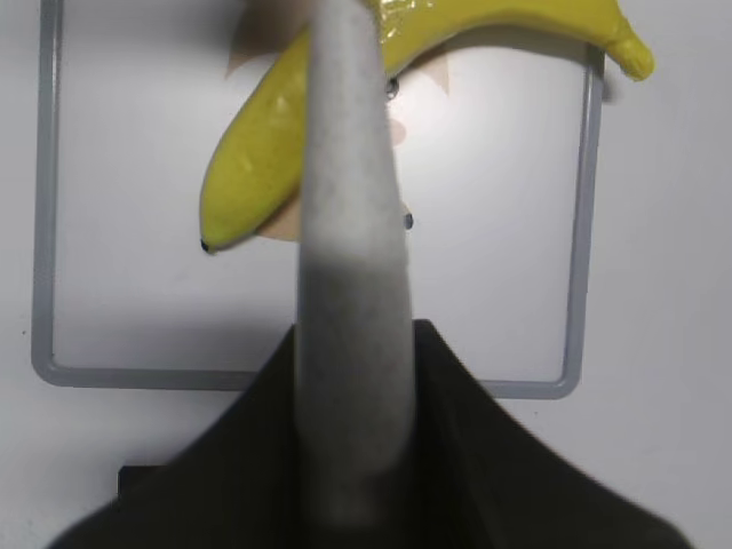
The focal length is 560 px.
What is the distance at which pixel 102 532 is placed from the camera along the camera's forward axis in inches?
2.22

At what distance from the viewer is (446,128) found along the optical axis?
0.229 meters

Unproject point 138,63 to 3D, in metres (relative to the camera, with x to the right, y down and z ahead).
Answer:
(-0.089, -0.074, 0.219)

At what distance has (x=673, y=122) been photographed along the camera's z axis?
0.239 metres

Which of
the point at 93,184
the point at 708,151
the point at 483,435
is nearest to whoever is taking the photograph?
the point at 483,435

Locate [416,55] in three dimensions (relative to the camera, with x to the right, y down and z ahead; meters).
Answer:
(0.018, -0.072, 0.204)

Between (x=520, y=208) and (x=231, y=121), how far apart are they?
0.123m

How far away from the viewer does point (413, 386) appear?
9.2cm

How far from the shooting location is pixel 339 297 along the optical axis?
0.277 ft

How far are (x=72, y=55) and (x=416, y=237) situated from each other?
0.151 m

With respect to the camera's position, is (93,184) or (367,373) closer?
(367,373)

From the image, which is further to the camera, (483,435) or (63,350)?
(63,350)

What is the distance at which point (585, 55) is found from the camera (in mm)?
232

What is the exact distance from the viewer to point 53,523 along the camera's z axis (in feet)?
0.766

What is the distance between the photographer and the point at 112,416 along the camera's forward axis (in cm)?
23.2

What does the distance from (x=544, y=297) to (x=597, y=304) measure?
0.081 ft

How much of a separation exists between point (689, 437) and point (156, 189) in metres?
0.250
